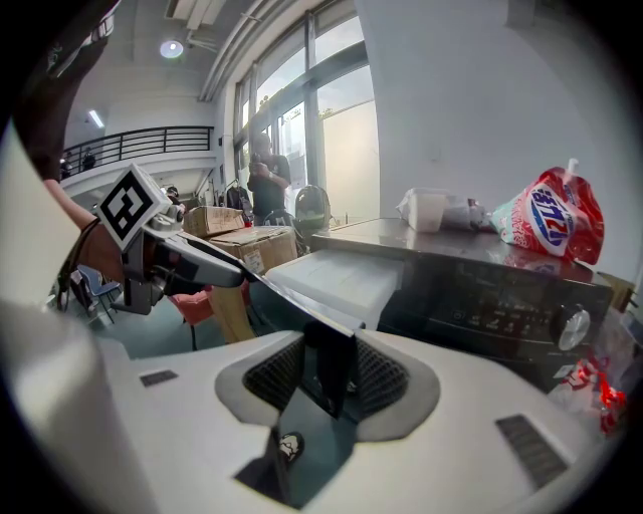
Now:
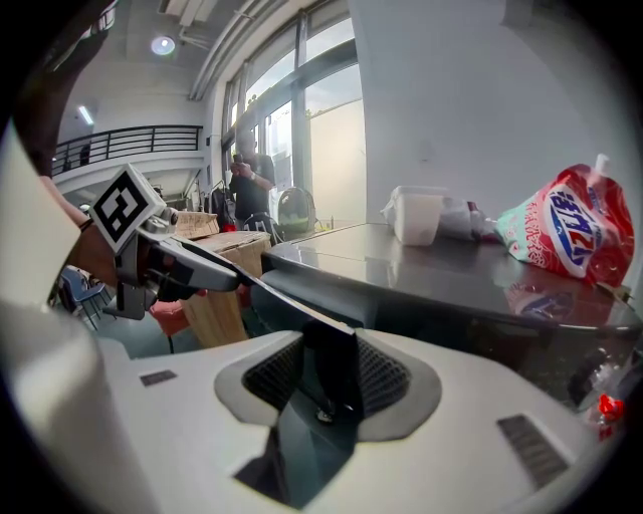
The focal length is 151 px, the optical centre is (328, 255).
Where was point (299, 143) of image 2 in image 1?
[313, 142]
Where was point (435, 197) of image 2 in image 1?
[439, 195]
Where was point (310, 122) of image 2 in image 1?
[324, 123]
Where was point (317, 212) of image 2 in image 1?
[332, 209]
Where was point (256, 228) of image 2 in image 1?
[277, 223]
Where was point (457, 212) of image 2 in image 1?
[458, 207]
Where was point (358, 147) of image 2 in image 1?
[370, 146]
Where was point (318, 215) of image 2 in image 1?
[333, 211]
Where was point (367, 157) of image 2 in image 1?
[380, 157]
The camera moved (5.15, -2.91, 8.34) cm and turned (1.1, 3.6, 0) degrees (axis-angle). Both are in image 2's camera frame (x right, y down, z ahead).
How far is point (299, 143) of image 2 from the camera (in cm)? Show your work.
In image 1: (313, 142)
Lens distortion: too large to triangulate
Estimated depth: about 148.1 cm
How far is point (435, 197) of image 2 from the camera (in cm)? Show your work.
In image 1: (439, 195)
Lens distortion: too large to triangulate
Estimated depth: about 19.0 cm
